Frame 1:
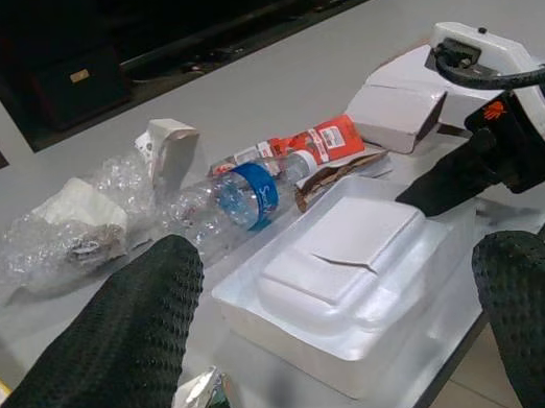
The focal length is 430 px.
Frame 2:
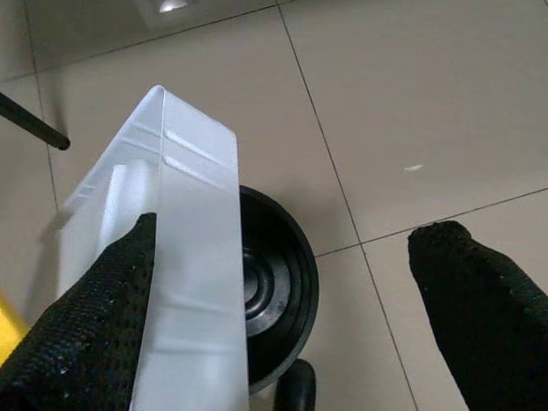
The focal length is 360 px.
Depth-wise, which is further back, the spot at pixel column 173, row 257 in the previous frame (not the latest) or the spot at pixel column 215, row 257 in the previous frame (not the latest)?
The spot at pixel column 215, row 257 in the previous frame (not the latest)
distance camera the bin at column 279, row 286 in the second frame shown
Around 58 centimeters
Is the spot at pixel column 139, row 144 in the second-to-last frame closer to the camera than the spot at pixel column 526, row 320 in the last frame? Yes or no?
No
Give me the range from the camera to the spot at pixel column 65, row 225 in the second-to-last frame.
Around 33 centimeters
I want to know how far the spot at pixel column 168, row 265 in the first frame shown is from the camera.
Around 8 centimeters
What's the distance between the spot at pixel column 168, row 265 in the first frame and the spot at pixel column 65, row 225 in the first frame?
Around 29 centimeters
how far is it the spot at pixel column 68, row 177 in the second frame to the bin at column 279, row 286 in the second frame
Around 46 centimeters
